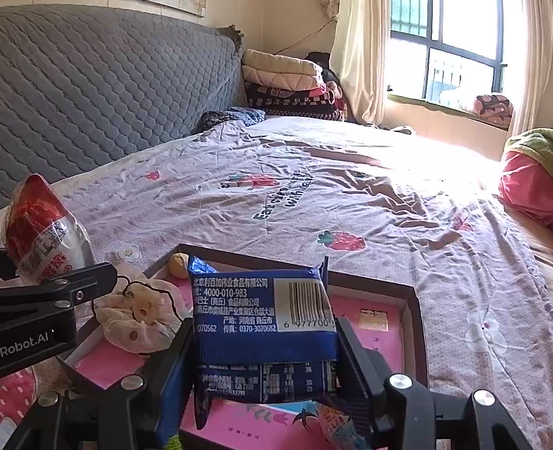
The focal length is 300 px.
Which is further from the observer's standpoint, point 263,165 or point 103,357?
point 263,165

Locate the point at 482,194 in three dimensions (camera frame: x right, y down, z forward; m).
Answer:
(0.563, -0.093, 0.672)

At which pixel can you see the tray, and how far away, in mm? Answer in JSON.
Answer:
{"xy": [414, 325], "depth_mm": 272}

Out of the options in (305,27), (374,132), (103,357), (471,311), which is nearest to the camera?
(103,357)

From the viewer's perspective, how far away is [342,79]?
2.313 metres

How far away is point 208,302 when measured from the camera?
10.0 centimetres

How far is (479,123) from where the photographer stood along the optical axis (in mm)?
2246

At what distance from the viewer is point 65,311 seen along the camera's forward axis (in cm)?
9.2

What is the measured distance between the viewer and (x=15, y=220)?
0.391 feet

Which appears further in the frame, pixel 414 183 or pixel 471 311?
pixel 414 183

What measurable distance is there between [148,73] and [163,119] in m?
0.208

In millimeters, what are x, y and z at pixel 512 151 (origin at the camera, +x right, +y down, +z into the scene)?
(790, -263, 748)

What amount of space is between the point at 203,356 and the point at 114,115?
39.61 inches

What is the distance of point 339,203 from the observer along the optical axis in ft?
1.897

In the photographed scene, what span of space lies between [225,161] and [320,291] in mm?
696

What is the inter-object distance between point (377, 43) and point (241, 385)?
9.134 ft

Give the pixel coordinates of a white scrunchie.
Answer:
(139,321)

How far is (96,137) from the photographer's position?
78.2cm

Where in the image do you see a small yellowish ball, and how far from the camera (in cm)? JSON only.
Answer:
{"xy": [177, 265], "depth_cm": 34.8}

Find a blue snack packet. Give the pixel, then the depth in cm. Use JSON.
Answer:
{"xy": [266, 325], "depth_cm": 9.7}

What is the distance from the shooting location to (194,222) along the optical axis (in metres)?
0.483
